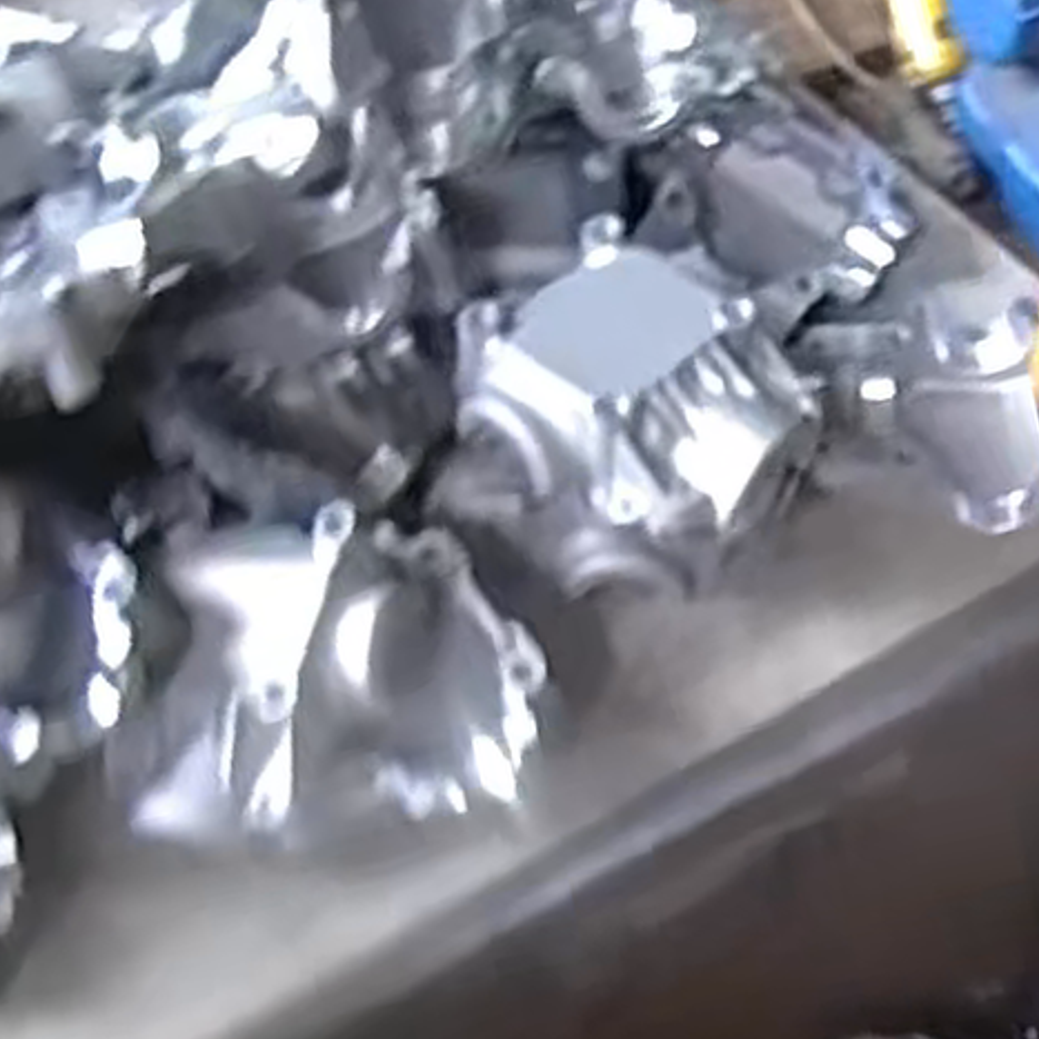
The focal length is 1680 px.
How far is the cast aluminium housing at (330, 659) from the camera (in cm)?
70.6
